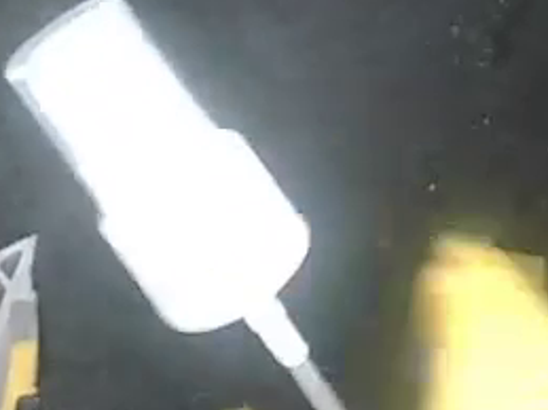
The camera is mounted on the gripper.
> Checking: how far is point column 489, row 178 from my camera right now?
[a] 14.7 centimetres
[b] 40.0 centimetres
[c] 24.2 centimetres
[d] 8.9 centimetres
a
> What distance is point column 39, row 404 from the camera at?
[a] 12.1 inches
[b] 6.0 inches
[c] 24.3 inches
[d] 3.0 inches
b
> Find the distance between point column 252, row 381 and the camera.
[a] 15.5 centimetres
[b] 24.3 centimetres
a
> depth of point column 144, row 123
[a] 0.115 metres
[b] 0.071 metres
a
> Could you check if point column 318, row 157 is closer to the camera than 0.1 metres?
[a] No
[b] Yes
a
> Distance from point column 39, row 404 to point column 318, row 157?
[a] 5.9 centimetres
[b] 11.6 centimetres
a
